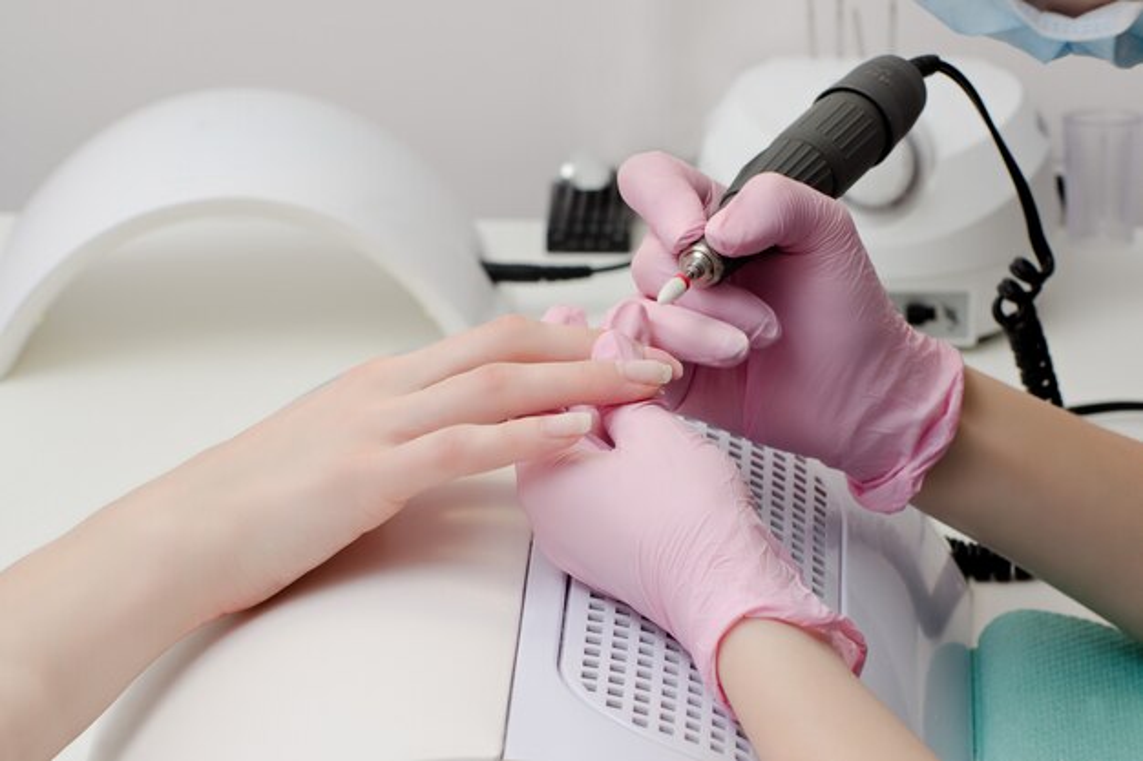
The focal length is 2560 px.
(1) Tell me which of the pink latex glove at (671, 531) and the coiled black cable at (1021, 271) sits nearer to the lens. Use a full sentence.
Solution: Checking the pink latex glove at (671, 531) against the coiled black cable at (1021, 271), the one with less depth is the pink latex glove.
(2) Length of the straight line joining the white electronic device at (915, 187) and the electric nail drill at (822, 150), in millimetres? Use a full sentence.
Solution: A straight line from the white electronic device at (915, 187) to the electric nail drill at (822, 150) would be 331 millimetres long.
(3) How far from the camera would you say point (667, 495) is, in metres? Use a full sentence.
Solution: The distance between the lens and point (667, 495) is 0.877 metres.
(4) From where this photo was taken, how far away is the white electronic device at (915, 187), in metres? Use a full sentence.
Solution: The z-distance from the camera to the white electronic device at (915, 187) is 1.291 metres.
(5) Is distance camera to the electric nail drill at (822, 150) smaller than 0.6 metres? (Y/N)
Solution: N.
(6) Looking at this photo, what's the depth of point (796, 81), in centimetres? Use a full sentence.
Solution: Looking through the camera, point (796, 81) is about 136.9 centimetres away.
